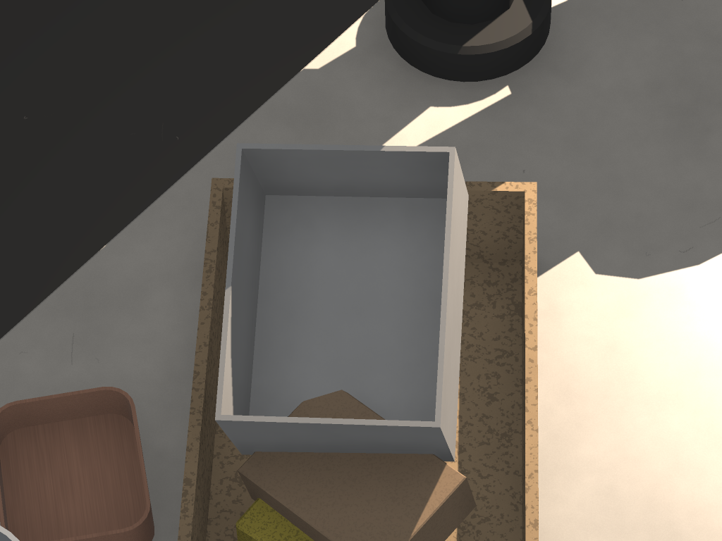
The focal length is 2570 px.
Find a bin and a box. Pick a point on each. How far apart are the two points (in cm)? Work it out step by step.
Bin: at (344, 297), depth ≈ 151.3 cm
Box: at (359, 487), depth ≈ 146.1 cm
Offset across the image ≈ 10.8 cm
Depth offset = 151.3 − 146.1 = 5.2 cm
Straight-line distance = √(offset across the image² + depth offset²) = √(10.8² + 5.2²) = 12.0 cm
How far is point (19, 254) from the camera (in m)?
2.77
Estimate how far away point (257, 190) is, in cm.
151.1
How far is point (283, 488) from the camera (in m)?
1.47
